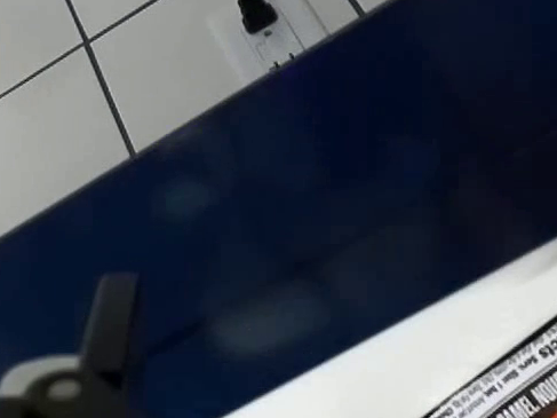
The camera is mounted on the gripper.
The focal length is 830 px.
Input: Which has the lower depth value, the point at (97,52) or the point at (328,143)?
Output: The point at (328,143)
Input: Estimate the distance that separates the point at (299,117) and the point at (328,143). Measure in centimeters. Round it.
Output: 1 centimetre
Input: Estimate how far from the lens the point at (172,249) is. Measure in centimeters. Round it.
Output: 20 centimetres
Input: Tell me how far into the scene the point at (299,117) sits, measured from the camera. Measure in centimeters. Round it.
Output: 21 centimetres
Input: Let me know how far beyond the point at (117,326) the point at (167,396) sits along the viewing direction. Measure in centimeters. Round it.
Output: 6 centimetres
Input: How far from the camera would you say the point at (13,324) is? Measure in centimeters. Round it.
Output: 21 centimetres
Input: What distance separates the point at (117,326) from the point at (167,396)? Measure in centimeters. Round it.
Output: 6 centimetres
